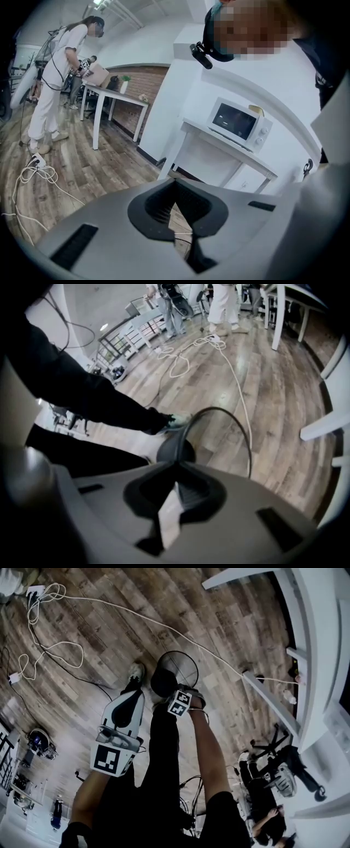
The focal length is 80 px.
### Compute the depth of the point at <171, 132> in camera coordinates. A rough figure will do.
About 1008 mm

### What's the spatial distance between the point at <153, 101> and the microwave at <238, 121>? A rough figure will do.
About 1243 mm

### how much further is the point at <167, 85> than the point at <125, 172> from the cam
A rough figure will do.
About 134 mm

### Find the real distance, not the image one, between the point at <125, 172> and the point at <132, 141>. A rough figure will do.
About 758 mm

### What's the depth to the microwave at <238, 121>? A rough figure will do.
About 470 mm

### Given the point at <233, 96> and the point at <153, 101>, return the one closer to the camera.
The point at <233, 96>

